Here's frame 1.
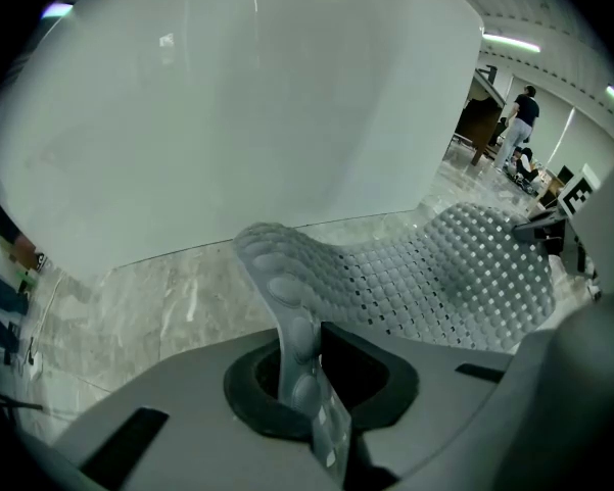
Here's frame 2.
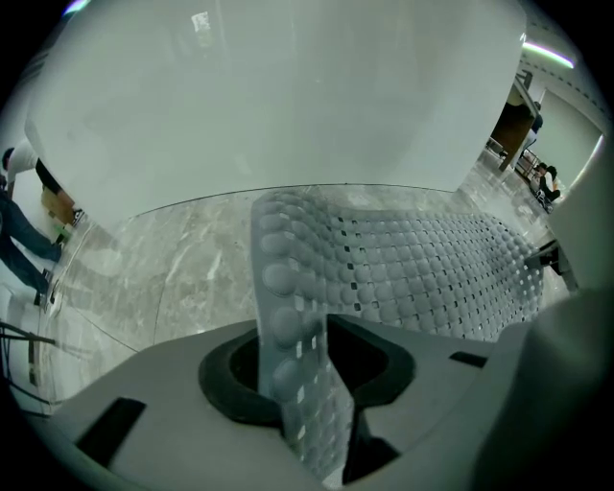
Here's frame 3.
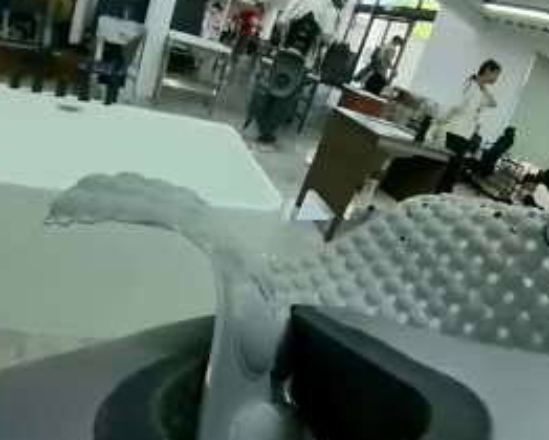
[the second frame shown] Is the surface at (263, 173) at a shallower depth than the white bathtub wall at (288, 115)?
No.
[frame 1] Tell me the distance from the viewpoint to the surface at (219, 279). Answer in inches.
11.3
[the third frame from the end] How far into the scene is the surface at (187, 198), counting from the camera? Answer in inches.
9.5
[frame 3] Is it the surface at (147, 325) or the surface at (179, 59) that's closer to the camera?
surface at (147, 325)
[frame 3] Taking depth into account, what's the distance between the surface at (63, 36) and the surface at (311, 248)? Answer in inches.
134.2
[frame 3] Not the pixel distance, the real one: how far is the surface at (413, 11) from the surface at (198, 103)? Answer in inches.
172.1
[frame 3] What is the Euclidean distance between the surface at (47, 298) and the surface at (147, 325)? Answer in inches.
13.3
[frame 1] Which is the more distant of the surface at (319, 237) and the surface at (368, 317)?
surface at (319, 237)
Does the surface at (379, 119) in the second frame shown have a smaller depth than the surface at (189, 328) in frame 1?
Yes.
